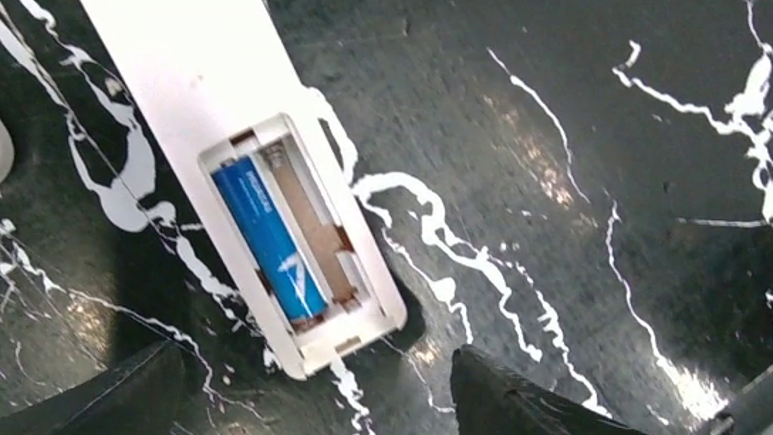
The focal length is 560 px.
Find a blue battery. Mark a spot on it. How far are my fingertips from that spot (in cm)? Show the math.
Where the fingertips would meet: at (313, 357), depth: about 14.9 cm
Blue battery: at (240, 186), depth: about 13.1 cm
Forward = object depth - fingertip depth = 13.1 - 14.9 = -1.8 cm
Right of the fingertips: about -1.7 cm
Down from the fingertips: about -4.3 cm
Total distance = sqrt(forward^2 + right^2 + down^2) = sqrt((-1.8)^2 + (-1.7)^2 + (-4.3)^2) = 5.0 cm
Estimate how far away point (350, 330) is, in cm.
14.7
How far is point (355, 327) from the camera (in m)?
0.15
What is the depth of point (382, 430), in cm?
17.2
